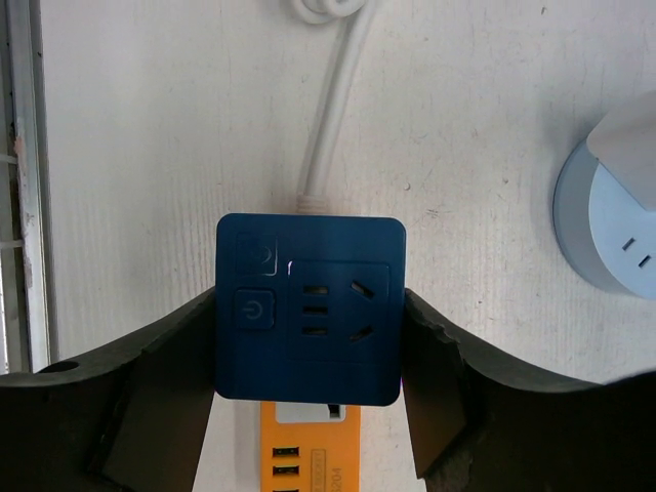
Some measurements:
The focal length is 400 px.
Could you work out the distance between the cube plug near 308,308 and the power strip near 308,453?
Answer:
4.2 in
At what distance from the camera does the cube plug near 308,308 appear?
Answer:
4.9 in
distance from camera to the power strip near 308,453?
Answer:
7.7 in
Please compute the straight-line distance between point 578,367 and the round socket near 605,241.
Answer:
3.2 in
Where along the depth axis is point 281,205, counting from the camera?
Answer:
8.5 in
Which of these two is further from the camera: point 439,468, the round socket near 605,241?
Answer:
the round socket near 605,241
